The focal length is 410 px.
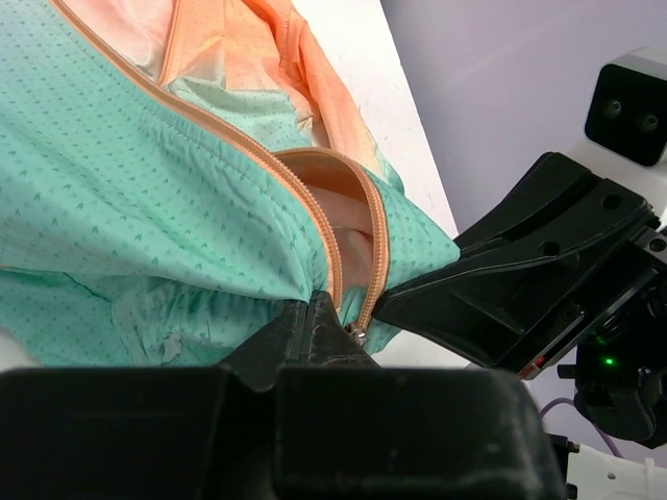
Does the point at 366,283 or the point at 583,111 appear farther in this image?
the point at 583,111

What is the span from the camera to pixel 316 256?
14.9 centimetres

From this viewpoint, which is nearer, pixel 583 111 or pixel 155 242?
pixel 155 242

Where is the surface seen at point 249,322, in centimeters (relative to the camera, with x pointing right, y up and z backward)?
(-3.0, -2.7, -16.0)

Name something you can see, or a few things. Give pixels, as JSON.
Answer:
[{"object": "small metal slider", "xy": [357, 334]}]

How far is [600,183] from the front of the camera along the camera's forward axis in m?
0.182

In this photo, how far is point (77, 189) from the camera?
155mm

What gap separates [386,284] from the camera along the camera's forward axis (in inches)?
6.49

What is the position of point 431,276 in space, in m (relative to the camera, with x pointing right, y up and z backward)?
(0.044, -0.009, -0.168)

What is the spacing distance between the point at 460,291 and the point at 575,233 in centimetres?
5.4

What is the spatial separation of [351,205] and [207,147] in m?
0.069

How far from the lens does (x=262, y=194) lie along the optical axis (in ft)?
0.487

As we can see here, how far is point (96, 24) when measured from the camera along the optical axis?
329 mm

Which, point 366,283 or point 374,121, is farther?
point 374,121

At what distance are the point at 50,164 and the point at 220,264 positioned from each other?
0.259 feet

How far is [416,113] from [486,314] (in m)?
0.588

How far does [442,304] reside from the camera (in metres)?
0.176

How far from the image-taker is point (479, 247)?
180mm
